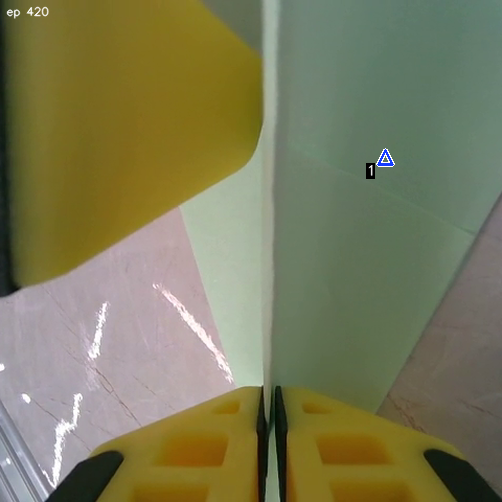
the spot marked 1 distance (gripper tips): 5.9 cm
